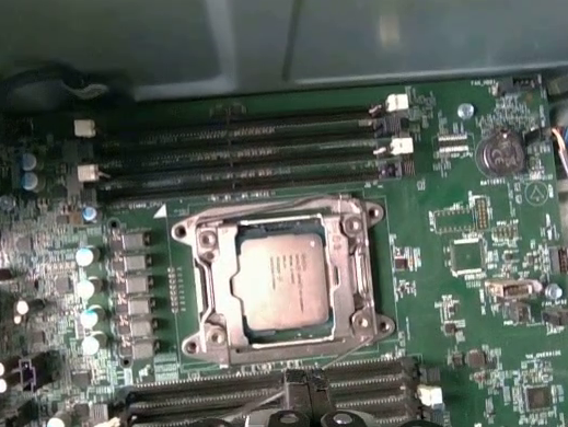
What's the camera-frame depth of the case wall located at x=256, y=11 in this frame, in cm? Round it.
13 cm

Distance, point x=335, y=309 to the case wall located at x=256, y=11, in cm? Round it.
13 cm

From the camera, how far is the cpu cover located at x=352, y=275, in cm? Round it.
21 cm

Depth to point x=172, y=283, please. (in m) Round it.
0.21 m

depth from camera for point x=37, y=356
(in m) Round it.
0.20 m

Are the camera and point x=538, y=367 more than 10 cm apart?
yes

